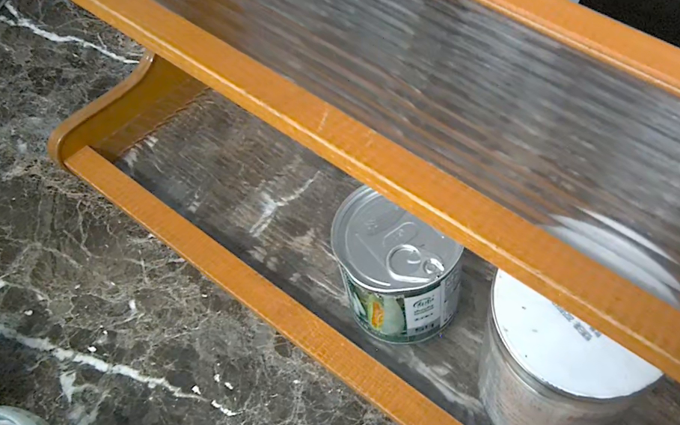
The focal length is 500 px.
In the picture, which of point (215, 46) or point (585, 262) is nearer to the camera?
point (585, 262)

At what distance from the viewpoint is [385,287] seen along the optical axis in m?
0.266

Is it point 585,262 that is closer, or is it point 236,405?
point 585,262

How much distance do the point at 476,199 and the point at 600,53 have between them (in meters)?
0.107

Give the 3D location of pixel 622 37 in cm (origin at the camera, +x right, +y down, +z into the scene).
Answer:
(13.6, -8.0, 22.5)

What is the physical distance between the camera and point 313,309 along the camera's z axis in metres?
0.353

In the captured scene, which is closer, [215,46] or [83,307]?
[215,46]

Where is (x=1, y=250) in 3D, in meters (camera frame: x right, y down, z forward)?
(-0.228, 0.028, 0.425)

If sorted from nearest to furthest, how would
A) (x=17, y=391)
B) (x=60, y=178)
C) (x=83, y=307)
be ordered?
1. (x=17, y=391)
2. (x=83, y=307)
3. (x=60, y=178)

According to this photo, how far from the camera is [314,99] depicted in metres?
0.230

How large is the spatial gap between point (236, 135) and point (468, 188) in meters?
0.298

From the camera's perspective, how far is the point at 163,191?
432 mm

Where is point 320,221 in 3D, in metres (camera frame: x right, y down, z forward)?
(-0.010, 0.007, 0.393)

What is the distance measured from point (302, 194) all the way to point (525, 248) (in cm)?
25.6

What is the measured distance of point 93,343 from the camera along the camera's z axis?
36.9cm

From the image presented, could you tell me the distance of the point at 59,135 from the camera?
0.421 meters

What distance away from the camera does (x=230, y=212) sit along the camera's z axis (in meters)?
0.411

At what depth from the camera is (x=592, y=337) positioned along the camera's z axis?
18.7 centimetres

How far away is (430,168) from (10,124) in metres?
0.423

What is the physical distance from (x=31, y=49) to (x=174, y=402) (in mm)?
370

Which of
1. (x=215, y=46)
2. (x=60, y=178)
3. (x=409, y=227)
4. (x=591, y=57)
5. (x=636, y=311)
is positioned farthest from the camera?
(x=60, y=178)

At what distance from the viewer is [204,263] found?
35.9 centimetres

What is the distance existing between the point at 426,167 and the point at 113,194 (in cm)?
27.5
